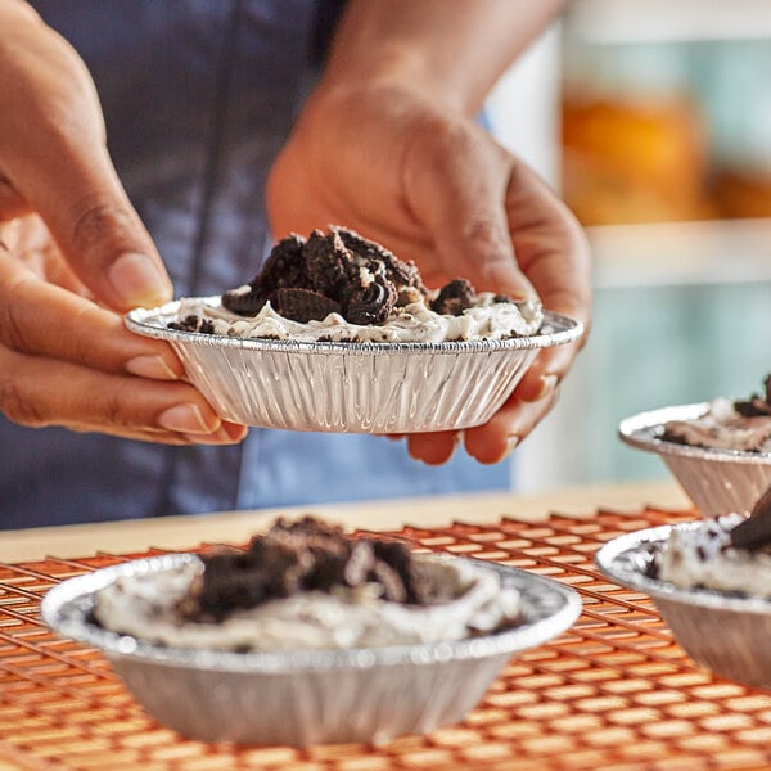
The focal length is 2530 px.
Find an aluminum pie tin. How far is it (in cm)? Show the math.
Position in the image: (307, 677)
Edge pixels: (45, 620), (562, 631)
Size in pixels = √((562 - 45)² + (631 - 620)²) = 517 px
Physical size ≈ 11.6 cm
Distance = focal length × physical size / size in pixels = 2530 × 11.6 / 517 = 56.8 cm
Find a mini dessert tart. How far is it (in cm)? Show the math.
Position in the image: (310, 598)
Edge pixels: (98, 602), (518, 594)
Size in pixels = √((518 - 98)² + (602 - 594)²) = 420 px
Physical size ≈ 9.6 cm
Distance = focal length × physical size / size in pixels = 2530 × 9.6 / 420 = 57.8 cm
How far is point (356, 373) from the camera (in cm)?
70.9
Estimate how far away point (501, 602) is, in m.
0.59
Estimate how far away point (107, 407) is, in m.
0.78
